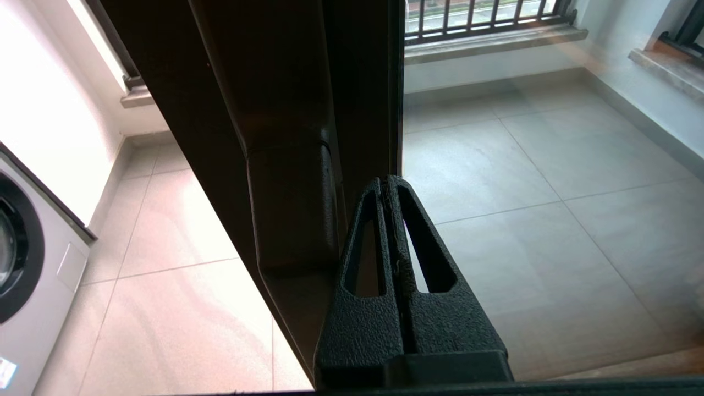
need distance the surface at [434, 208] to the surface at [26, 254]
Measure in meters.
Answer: 1.36
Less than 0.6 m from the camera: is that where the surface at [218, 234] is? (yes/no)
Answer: No
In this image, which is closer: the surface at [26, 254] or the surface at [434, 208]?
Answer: surface at [26, 254]
